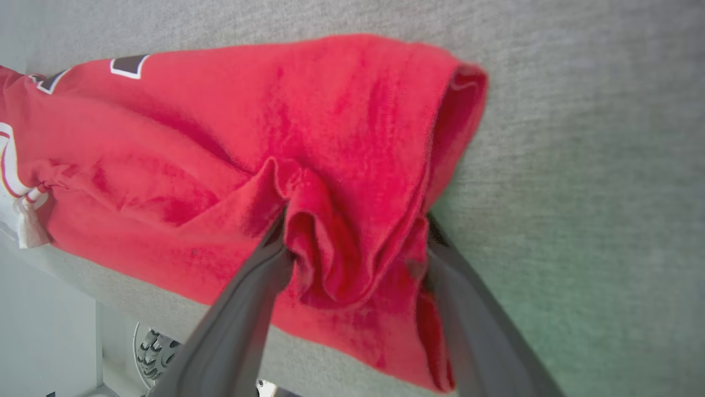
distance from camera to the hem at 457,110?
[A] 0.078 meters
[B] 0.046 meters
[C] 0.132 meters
A
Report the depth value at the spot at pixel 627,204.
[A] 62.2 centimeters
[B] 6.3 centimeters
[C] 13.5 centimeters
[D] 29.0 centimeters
B
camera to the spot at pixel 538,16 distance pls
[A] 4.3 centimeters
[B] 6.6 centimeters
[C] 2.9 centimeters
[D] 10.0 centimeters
B
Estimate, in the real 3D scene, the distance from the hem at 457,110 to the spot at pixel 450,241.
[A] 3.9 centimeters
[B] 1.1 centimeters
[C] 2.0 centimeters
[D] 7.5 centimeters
A
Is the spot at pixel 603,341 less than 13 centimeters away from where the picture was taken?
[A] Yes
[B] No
A
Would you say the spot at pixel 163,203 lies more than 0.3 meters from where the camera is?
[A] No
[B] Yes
A
